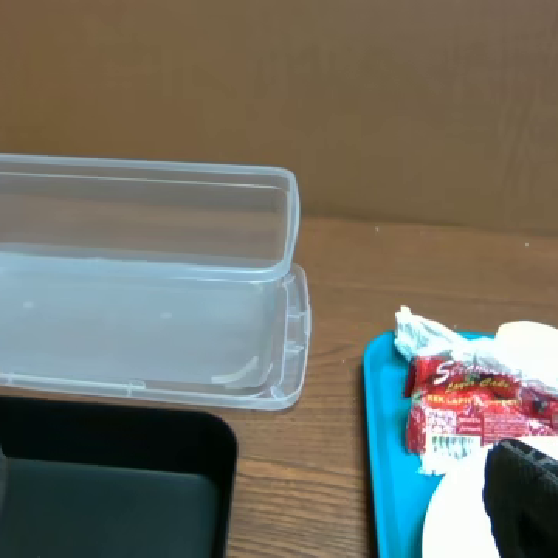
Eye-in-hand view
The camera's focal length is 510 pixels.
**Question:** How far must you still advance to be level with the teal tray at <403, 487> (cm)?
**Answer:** 13.1 centimeters

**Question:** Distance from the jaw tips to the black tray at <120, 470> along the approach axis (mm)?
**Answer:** 139 millimeters

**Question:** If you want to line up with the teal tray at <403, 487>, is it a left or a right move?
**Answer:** right

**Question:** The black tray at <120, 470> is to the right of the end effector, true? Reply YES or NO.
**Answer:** NO

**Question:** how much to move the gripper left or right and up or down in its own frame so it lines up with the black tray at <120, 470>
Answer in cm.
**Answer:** left: 7.2 centimeters, down: 15.1 centimeters

